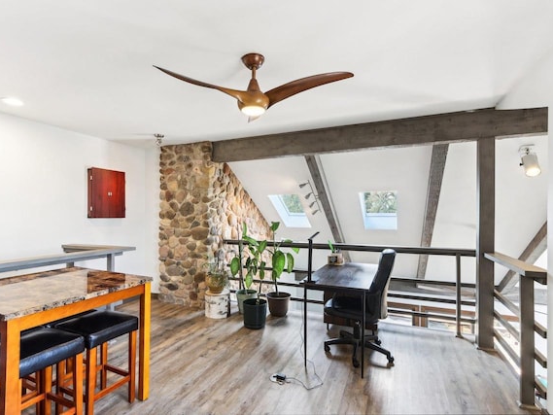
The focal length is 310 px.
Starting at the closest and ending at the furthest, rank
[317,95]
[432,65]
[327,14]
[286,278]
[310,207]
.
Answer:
1. [327,14]
2. [432,65]
3. [317,95]
4. [310,207]
5. [286,278]

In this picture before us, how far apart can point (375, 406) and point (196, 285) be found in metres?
2.86

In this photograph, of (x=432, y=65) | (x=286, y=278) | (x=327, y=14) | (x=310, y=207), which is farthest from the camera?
(x=286, y=278)

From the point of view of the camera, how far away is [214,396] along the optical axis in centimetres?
231

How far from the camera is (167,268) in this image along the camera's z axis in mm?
4615

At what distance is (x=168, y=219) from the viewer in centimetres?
466

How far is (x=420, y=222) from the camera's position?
5116mm

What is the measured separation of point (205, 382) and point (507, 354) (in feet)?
8.57

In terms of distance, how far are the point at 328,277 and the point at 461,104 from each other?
2.04 m

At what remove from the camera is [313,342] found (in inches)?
129

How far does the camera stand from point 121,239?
4459mm

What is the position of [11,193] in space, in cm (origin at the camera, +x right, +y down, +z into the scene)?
(-278, -14, 321)

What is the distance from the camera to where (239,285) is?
15.0 ft

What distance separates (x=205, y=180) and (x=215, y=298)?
1624mm

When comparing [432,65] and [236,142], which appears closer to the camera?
[432,65]

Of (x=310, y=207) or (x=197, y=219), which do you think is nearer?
(x=197, y=219)

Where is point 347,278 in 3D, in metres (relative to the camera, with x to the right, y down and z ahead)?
(0.65, 0.65, 2.87)

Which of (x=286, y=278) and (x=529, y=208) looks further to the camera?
(x=286, y=278)

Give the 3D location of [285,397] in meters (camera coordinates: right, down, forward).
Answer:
(0.06, 1.39, 2.30)

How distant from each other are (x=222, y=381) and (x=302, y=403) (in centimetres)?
68

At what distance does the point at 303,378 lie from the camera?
100 inches

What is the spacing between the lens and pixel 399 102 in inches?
114

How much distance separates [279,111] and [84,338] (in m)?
2.50
